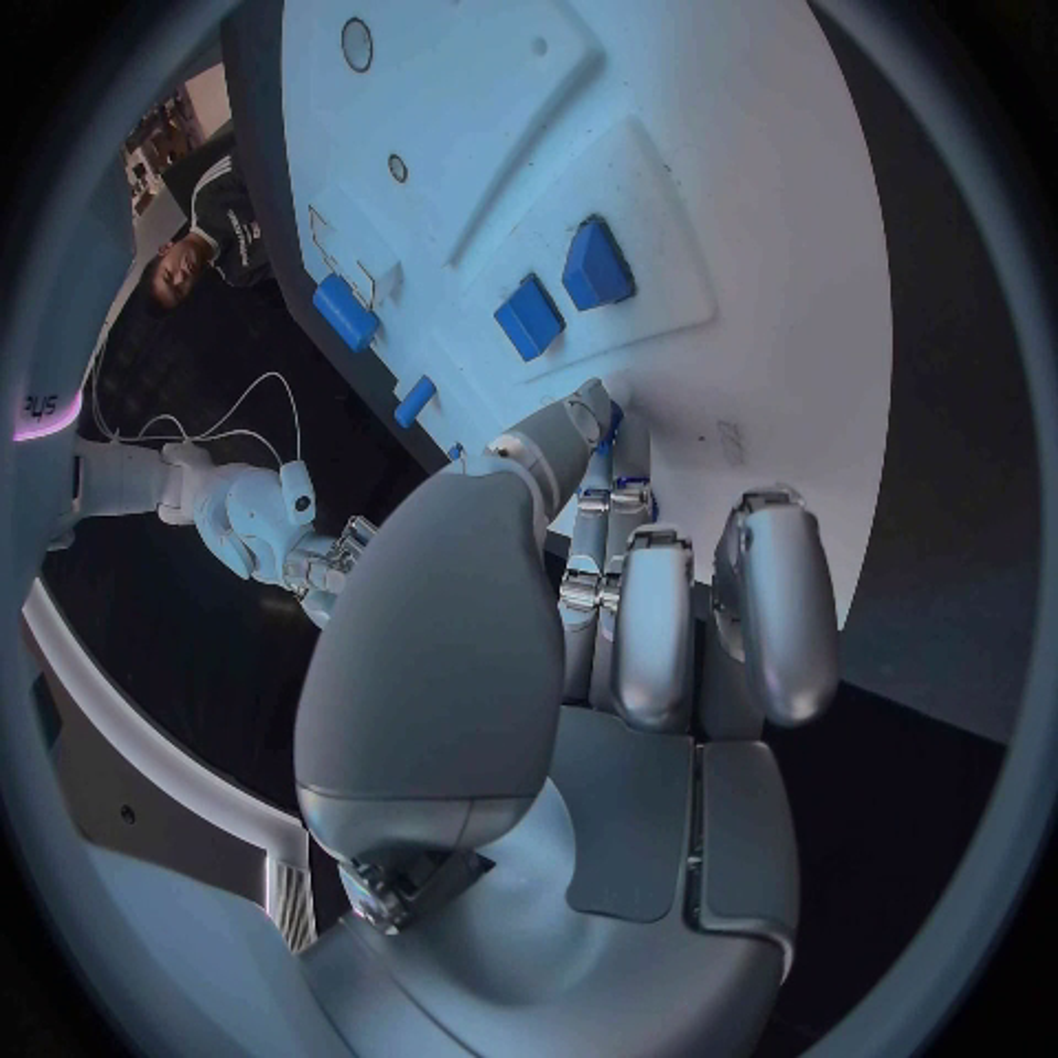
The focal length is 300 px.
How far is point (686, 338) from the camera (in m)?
0.089
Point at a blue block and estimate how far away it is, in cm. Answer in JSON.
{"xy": [527, 318], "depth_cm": 10.3}
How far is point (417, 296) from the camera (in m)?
0.170
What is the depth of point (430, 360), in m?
0.212
